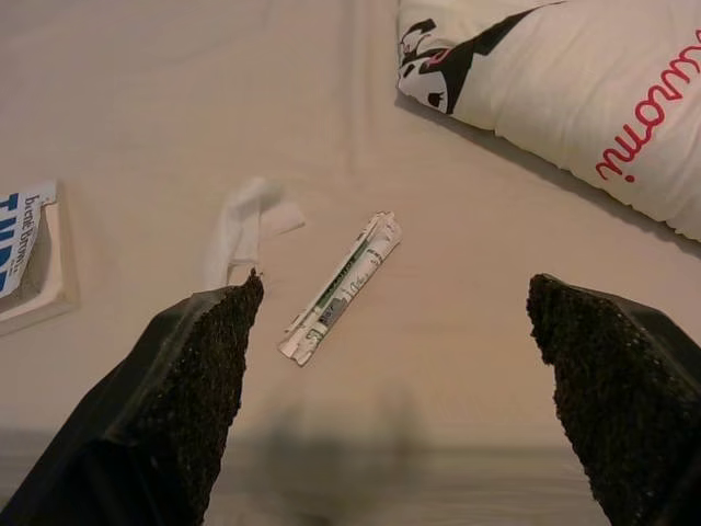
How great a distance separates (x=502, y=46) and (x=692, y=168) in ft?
0.567

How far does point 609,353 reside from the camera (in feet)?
0.249

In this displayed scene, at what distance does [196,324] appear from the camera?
0.247 ft

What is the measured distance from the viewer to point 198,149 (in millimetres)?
453

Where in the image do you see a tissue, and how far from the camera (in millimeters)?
[236,225], 393 millimeters

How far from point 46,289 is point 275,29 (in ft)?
1.355

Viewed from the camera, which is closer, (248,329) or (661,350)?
(661,350)

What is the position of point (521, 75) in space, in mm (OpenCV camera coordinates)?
(143, -154, 363)

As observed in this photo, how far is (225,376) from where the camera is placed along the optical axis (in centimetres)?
8.6

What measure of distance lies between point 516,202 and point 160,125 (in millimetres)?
375

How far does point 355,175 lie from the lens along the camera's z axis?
0.423 m

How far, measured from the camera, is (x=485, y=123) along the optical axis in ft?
1.335

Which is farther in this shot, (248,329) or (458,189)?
(458,189)

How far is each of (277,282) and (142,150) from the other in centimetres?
22.1

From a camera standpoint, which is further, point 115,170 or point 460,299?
point 115,170

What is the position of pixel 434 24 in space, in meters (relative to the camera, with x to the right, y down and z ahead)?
(0.089, -0.248, 0.462)

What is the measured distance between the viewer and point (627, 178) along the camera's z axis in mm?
346

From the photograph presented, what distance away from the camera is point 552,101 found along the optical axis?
356mm
